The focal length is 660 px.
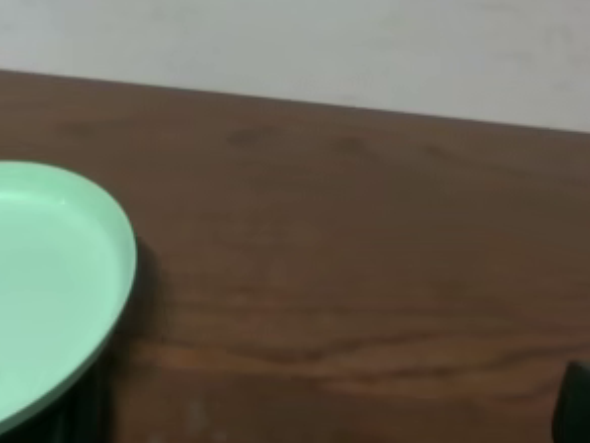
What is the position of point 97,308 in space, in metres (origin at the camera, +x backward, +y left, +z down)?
(-0.297, 0.091, 0.040)

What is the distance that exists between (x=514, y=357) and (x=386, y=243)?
0.343 ft

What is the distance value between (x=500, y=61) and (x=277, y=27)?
0.197 m

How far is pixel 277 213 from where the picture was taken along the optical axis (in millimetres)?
443

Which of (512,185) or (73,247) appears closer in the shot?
(73,247)

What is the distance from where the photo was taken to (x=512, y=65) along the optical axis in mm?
591

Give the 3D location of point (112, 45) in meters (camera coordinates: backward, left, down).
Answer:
(-0.559, 0.162, -0.156)

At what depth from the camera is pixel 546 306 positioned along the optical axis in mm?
406

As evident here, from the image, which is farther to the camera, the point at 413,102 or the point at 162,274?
the point at 413,102

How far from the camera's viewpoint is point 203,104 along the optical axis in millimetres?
568

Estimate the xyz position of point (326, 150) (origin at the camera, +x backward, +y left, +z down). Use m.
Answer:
(-0.527, -0.024, -0.057)

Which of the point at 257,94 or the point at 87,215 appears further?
the point at 257,94

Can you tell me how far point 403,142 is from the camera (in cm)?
55.7

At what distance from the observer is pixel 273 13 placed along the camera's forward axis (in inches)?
21.65

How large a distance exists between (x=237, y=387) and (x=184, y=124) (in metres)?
0.274

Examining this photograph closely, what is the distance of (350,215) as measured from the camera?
454 mm

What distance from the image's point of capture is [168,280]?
37.1cm

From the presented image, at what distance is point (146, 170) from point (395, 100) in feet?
0.828

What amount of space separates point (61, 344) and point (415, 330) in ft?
0.617

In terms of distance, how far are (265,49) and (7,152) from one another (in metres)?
0.237

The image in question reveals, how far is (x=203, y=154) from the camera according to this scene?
1.618 feet
